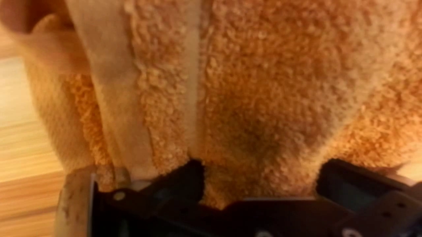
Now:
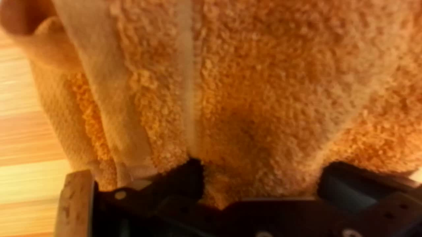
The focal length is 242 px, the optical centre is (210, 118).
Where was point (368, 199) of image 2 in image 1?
on the gripper
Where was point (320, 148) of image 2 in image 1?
moved
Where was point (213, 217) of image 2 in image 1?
on the gripper
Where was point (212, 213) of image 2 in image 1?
on the gripper
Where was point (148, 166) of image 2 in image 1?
moved
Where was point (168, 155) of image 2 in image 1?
moved
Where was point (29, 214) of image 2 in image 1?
[37, 142]
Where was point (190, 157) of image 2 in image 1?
moved
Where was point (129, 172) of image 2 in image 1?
moved
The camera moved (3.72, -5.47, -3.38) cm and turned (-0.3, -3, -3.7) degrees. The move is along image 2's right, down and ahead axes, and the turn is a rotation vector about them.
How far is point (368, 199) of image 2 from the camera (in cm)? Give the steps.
Match in image 1: it moves with the camera, so can't triangulate
Depth ~ 8.6 cm
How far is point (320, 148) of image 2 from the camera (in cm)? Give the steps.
Match in image 1: it moved, so can't triangulate
Depth ~ 10.1 cm
